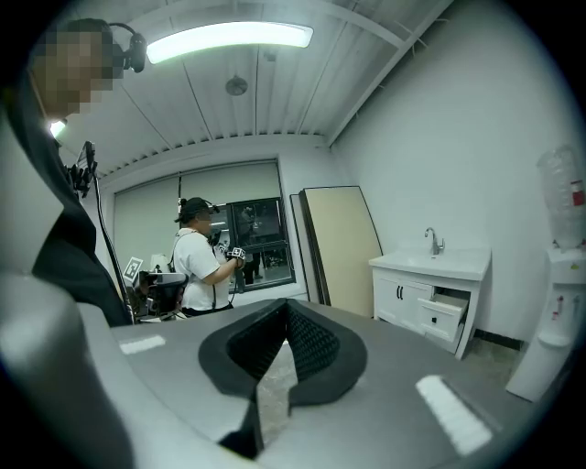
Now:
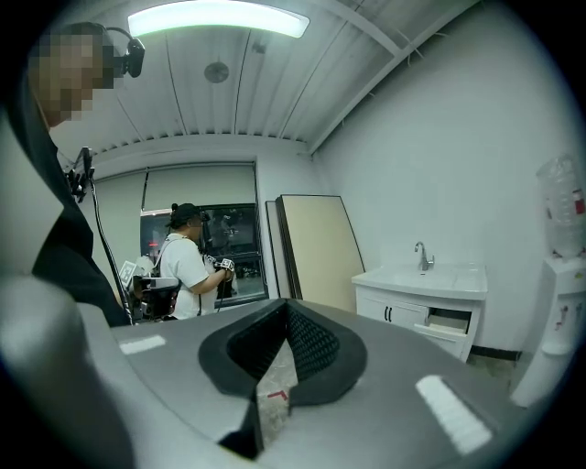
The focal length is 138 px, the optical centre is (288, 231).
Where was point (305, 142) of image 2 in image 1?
[322, 135]
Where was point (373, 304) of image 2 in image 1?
[387, 284]
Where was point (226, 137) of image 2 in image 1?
[249, 139]
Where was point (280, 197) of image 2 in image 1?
[303, 190]
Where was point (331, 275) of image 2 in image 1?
[351, 258]
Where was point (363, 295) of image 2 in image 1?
[379, 276]
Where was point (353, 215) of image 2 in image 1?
[371, 204]
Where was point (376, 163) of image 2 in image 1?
[390, 154]
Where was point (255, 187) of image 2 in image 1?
[279, 182]
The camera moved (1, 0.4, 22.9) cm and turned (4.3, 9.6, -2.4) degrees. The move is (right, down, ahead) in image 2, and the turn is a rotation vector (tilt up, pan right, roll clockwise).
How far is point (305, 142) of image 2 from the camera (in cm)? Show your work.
Match in image 1: (322, 135)
Lens distortion: too large to triangulate
Estimated depth ~ 234.6 cm
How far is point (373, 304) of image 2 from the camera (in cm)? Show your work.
Match in image 1: (387, 284)
Lens distortion: too large to triangulate
Estimated depth ~ 101.5 cm
